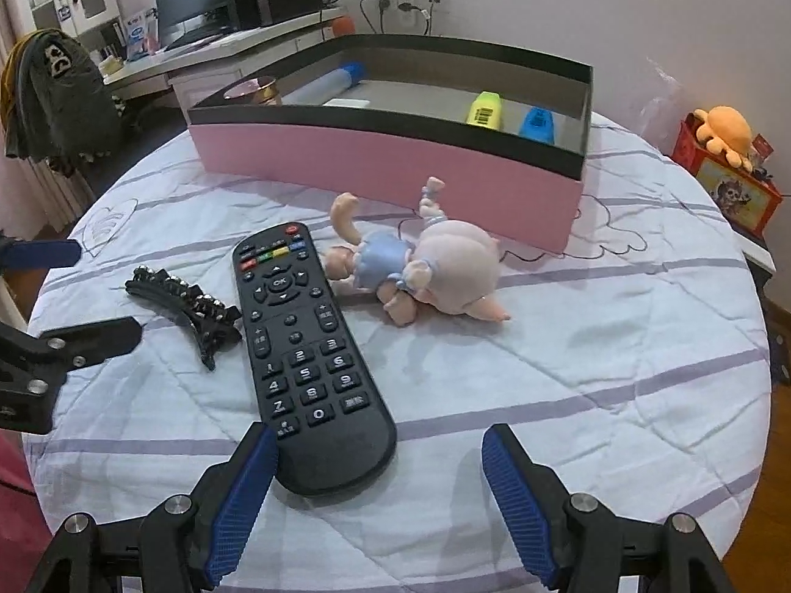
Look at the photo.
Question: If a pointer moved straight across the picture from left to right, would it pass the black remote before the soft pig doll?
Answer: yes

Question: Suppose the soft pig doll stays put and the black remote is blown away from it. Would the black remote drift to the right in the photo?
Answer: no

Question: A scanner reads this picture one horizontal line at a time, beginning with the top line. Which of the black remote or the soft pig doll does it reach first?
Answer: the soft pig doll

